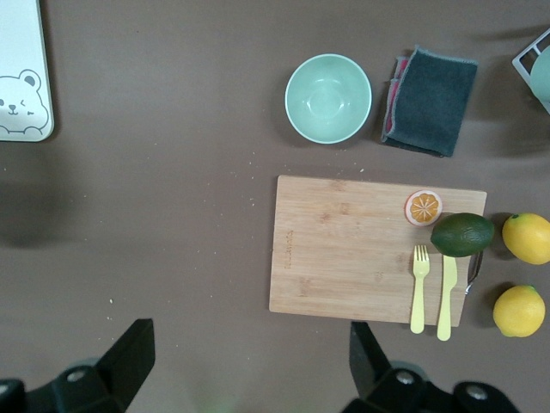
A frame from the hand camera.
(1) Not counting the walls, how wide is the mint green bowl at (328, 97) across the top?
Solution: Approx. 0.109 metres.
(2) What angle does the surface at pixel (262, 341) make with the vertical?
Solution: Approx. 90°.
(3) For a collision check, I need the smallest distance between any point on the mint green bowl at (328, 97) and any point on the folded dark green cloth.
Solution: Approx. 0.031 metres.
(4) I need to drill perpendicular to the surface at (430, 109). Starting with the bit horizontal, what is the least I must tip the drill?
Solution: Approx. 82°.
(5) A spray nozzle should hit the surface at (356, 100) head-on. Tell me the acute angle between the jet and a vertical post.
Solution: Approx. 54°.
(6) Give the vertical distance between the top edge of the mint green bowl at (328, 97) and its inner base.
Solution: Approx. 0.038 metres.
